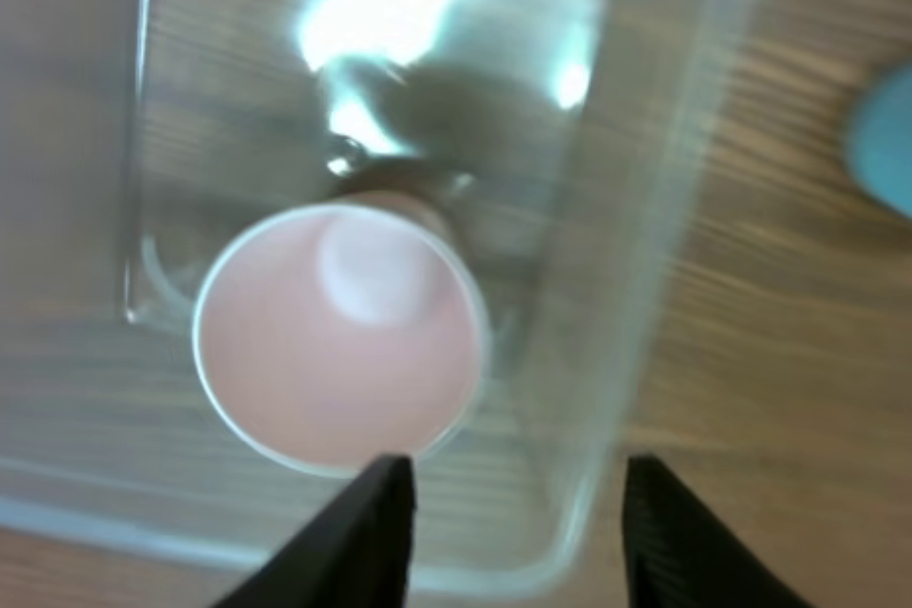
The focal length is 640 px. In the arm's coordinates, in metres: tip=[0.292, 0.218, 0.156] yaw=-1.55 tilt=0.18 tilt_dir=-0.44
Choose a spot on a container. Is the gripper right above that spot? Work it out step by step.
Container: at (155, 85)
Spot straight below the gripper: (475, 237)
Gap right in the image: about -0.117 m
Gap up in the image: about 0.058 m
Image right, in the arm's axes = (cos(yaw), sin(yaw)) = (cos(-1.55), sin(-1.55)) = (0.021, -1.000)
Image up, in the arm's axes = (-sin(yaw), cos(yaw)) = (1.000, 0.021)
Move = gap right * image right + gap up * image up = -0.117 * (0.021, -1.000) + 0.058 * (1.000, 0.021) = (0.056, 0.118) m
Goal = tip + move = (0.292, 0.218) + (0.056, 0.118) = (0.348, 0.336) m
Length of the move = sqrt(0.056^2 + 0.118^2) = 0.131 m
Lined up (within 0.02 m)? 0.131 >= 0.02, so no
